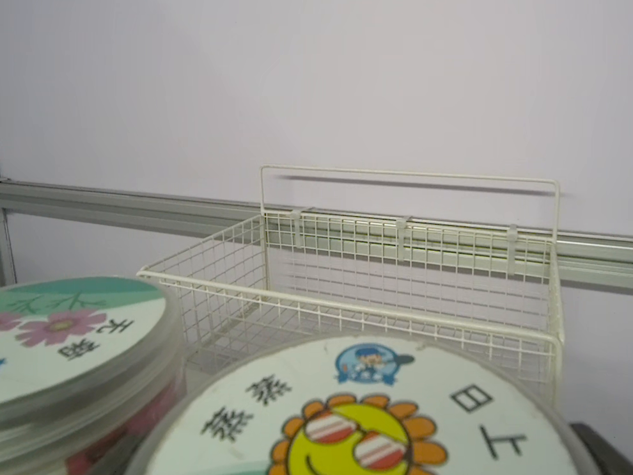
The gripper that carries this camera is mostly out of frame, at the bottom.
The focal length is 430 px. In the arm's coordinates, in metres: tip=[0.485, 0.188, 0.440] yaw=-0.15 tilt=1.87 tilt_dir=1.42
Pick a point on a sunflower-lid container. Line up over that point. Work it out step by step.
Sunflower-lid container: pixel (359, 468)
Where the gripper would land: (357, 450)
Gap right in the image ≈ 0.000 m
Gap up in the image ≈ -0.024 m
Image right, in the arm's axes = (cos(yaw), sin(yaw)) = (cos(-0.15), sin(-0.15)) = (0.989, -0.149)
Image up, in the arm's axes = (-sin(yaw), cos(yaw)) = (0.149, 0.989)
Move = gap right × image right + gap up × image up = 0.000 × (0.989, -0.149) + (-0.024) × (0.149, 0.989) = (-0.004, -0.024) m
Goal = tip + move = (0.485, 0.188) + (-0.004, -0.024) = (0.481, 0.164) m
Distance to move = √((-0.004)² + (-0.024)²) = 0.024 m
Lined up already (within 0.02 m)? 0.024 ≥ 0.02, so no
